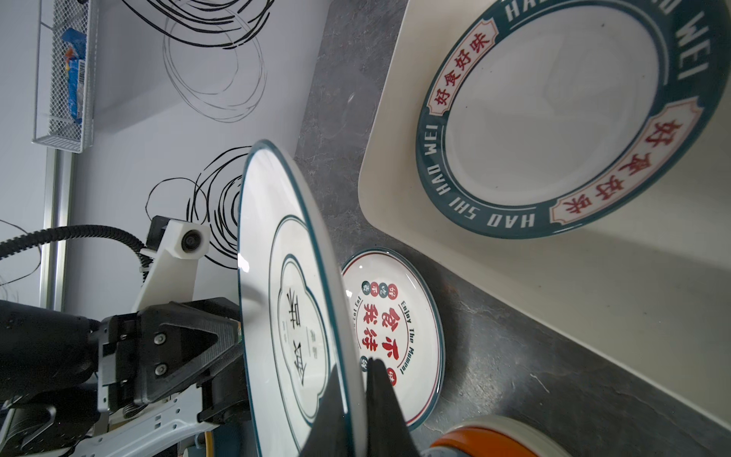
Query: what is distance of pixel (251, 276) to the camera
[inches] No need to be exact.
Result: 8 in
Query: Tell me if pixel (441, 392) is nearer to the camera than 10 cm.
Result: no
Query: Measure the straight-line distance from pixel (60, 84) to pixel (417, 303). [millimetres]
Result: 582 mm
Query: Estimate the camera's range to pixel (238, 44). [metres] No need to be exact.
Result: 0.55 m
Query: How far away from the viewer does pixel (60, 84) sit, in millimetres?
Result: 374 mm
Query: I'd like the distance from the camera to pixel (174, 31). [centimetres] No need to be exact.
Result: 49 cm
